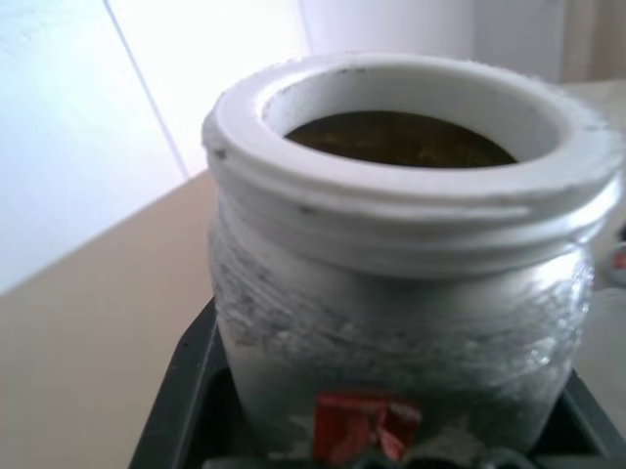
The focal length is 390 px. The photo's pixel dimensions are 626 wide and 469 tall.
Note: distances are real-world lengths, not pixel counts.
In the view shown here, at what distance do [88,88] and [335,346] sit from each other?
626 millimetres

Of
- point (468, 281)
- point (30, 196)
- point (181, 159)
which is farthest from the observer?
point (181, 159)

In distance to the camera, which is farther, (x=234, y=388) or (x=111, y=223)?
(x=111, y=223)

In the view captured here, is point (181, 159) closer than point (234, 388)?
No

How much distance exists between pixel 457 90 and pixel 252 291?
0.151ft

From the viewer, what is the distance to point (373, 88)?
63 mm

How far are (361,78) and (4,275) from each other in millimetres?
603

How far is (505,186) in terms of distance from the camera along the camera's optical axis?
5.2 centimetres

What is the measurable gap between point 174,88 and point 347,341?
2.237 feet

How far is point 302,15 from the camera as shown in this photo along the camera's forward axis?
0.831m

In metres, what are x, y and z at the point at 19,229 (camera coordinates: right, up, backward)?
(-0.389, 0.009, -0.503)

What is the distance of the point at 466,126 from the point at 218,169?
41 millimetres

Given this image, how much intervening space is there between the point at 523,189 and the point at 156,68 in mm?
680

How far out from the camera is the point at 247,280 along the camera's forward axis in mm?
61

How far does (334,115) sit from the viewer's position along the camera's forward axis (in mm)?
66

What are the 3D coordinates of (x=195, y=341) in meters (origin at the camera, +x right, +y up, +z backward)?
(-0.021, -0.019, -0.070)

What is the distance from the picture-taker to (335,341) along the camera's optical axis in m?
0.057

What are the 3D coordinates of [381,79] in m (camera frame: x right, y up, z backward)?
(0.011, 0.025, -0.062)

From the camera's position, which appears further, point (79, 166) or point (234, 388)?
point (79, 166)

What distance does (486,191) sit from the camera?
51 millimetres

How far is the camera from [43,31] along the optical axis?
0.496m

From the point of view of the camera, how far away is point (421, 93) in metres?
0.063

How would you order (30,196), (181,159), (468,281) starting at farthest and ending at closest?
(181,159) → (30,196) → (468,281)
